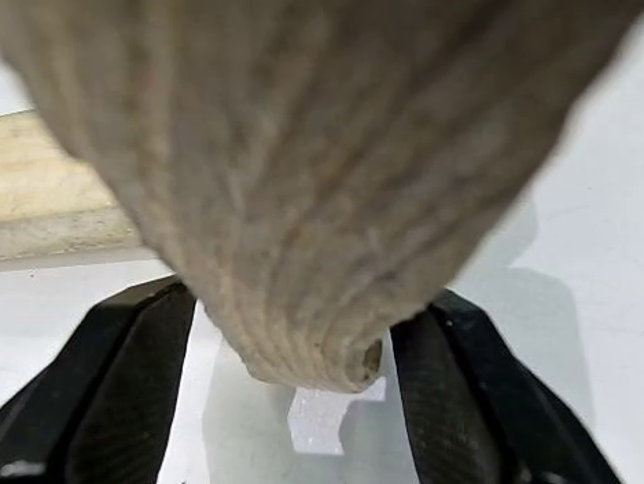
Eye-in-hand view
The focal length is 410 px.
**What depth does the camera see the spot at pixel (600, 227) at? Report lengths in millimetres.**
120 mm

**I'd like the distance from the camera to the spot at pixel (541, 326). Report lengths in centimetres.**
10.9 cm

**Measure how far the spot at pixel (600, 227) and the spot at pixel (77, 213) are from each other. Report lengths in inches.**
5.7 in

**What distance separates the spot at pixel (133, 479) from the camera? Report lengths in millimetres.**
65 mm

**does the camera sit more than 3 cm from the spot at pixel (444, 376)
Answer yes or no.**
yes

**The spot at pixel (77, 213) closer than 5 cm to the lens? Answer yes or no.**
no

